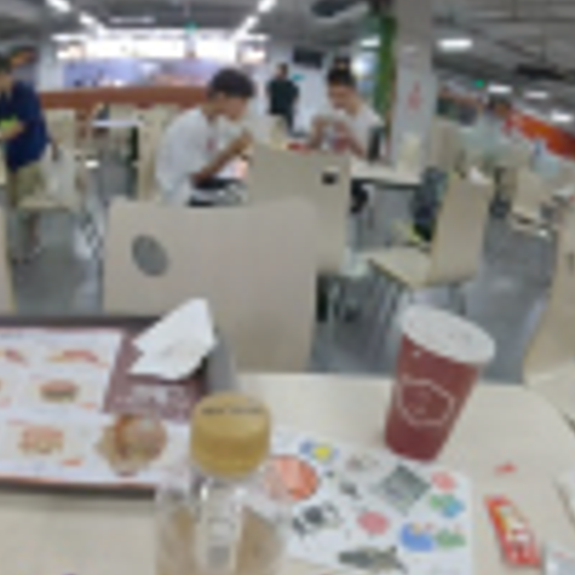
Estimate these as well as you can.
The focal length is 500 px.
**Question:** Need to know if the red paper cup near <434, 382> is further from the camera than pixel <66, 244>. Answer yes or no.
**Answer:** no

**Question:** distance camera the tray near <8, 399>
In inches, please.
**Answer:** approximately 16.9 in

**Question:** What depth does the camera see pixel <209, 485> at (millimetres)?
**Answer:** approximately 178 mm

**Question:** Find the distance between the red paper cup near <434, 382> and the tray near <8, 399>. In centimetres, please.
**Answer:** approximately 40.0 cm

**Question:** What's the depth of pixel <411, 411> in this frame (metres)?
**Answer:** approximately 0.432 m

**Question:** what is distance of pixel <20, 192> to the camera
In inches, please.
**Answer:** approximately 101.7 in

